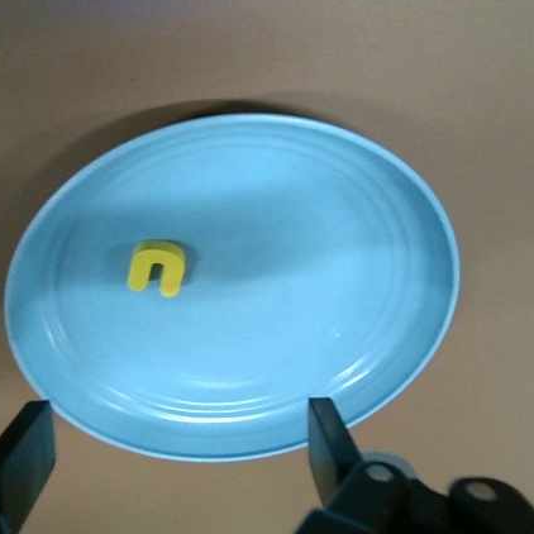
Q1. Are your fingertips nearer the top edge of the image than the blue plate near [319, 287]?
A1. Nope.

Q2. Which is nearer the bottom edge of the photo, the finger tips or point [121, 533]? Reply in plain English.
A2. Point [121, 533] is closer to the bottom edge than the finger tips.

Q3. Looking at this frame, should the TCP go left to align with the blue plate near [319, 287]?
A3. Nope

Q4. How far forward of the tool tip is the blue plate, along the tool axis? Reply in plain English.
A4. The remaining forward travel before the fingers are even with the blue plate is 7 centimeters.

